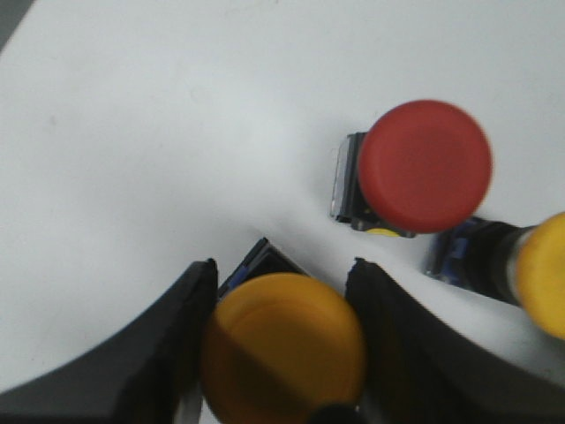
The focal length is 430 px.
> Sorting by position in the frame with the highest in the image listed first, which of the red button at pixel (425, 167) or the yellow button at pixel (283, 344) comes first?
the red button
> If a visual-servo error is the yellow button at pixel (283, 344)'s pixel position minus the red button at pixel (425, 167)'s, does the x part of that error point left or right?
left
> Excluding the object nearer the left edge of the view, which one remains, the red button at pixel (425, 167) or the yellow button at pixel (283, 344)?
the red button
